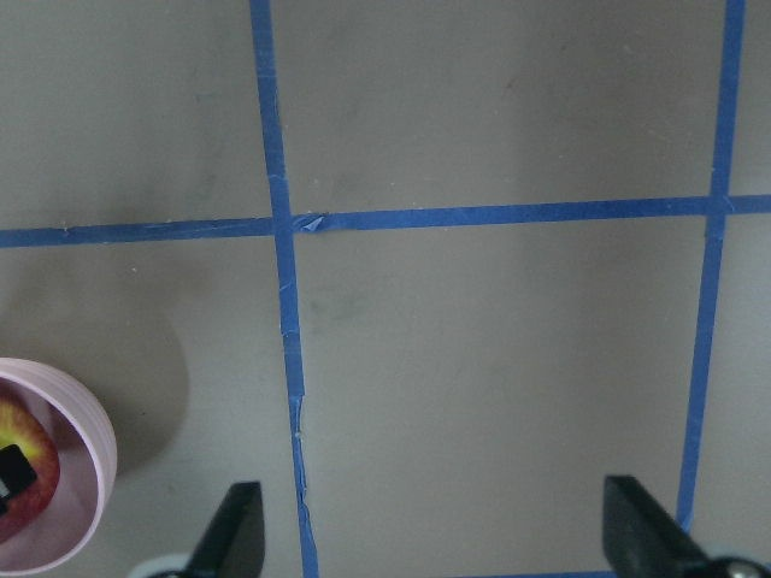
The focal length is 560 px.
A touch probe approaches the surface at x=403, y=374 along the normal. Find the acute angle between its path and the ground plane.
90 deg.
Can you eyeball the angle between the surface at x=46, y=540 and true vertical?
32 deg.
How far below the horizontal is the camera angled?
75 deg.
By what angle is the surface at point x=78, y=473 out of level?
13 deg.
